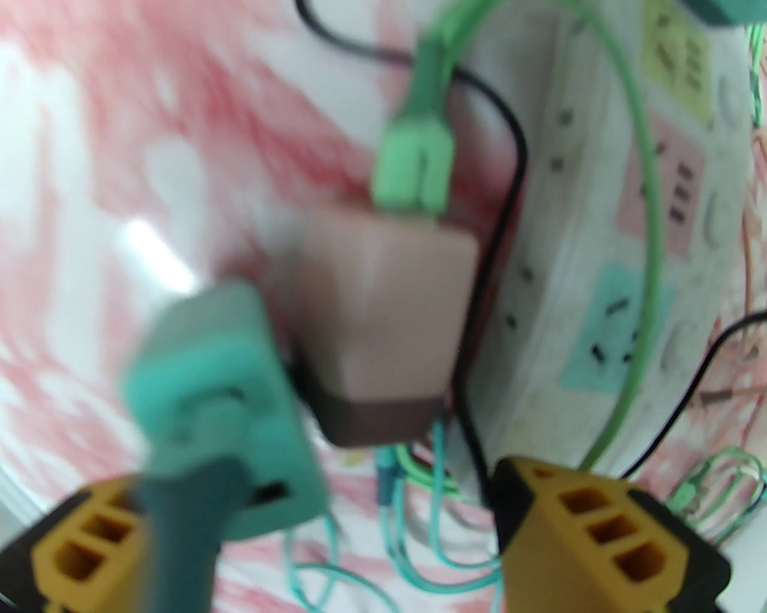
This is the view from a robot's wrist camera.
To get the white power strip out of the picture by the shortest sideways route, do I slide it right or left?
Right
To blur out the white power strip for privacy, which half of the image should I blur, left or right?
Right
With y measured upward from the image's bottom edge, which of the teal plug seen at [216, 390] or the white power strip comes first when sorting by y ascending?
The teal plug
If only the left half of the picture were blacked out, would the teal plug seen at [216, 390] be mostly blacked out too?
Yes
If a depth image from this camera shows near things brighter, would the white power strip appear darker than the teal plug seen at [216, 390]?
Yes
If a radar at the camera scanned the scene, which of the white power strip or the teal plug seen at [216, 390] would give the longer echo delay?
The white power strip
